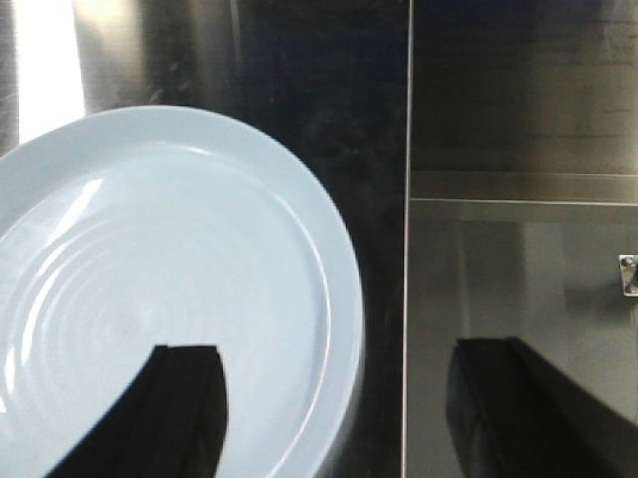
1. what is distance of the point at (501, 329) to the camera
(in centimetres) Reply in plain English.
Relative to the camera, the point at (501, 329) sits at a depth of 101.0 cm.
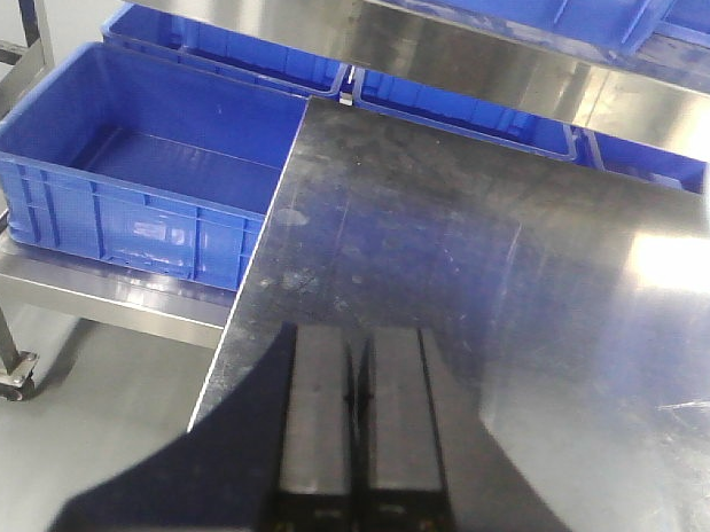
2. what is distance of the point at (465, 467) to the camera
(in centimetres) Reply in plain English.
Relative to the camera, the point at (465, 467) sits at a depth of 7.9 cm.
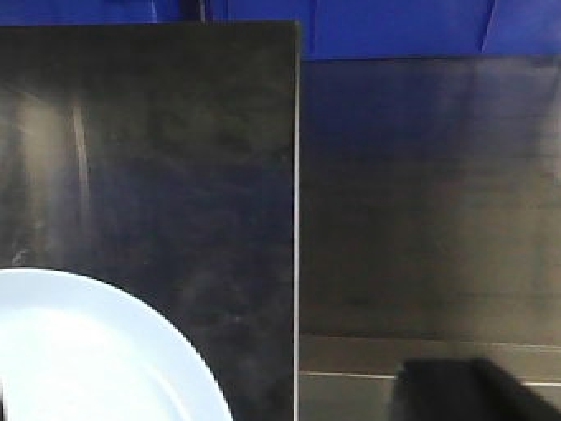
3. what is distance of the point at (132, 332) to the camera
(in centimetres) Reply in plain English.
Relative to the camera, the point at (132, 332) sits at a depth of 31.8 cm.
